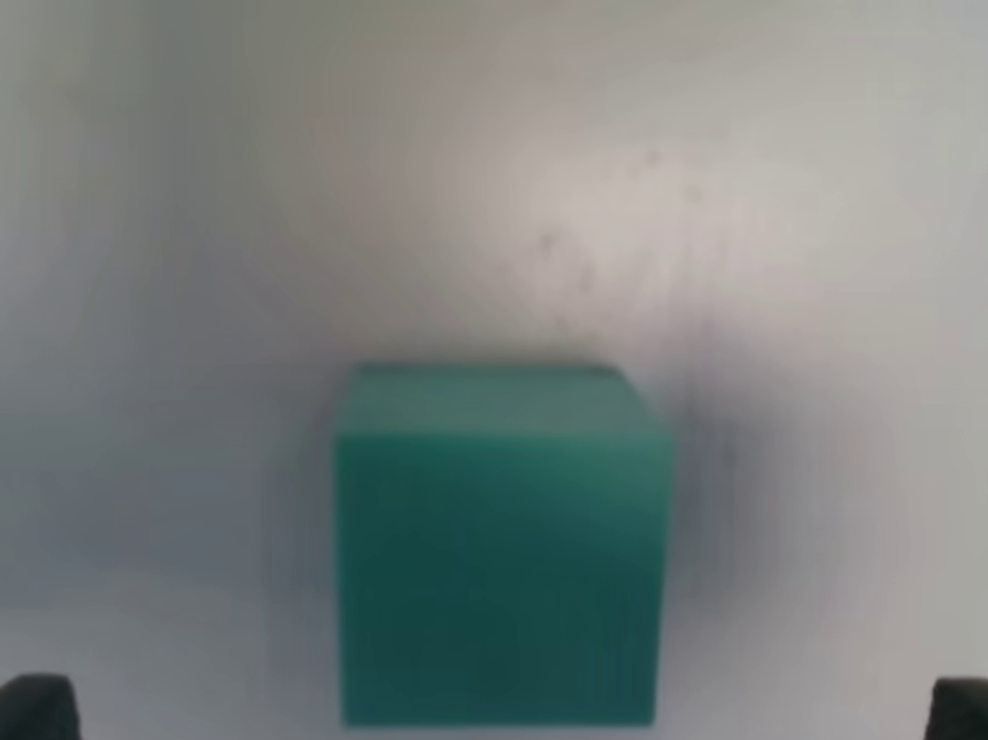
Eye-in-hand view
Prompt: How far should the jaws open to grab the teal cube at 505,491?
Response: Width-wise, the teal cube at 505,491 comes in at 3.9 centimeters.

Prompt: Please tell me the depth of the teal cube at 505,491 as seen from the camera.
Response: The camera is separated from the teal cube at 505,491 by 13.0 centimeters.

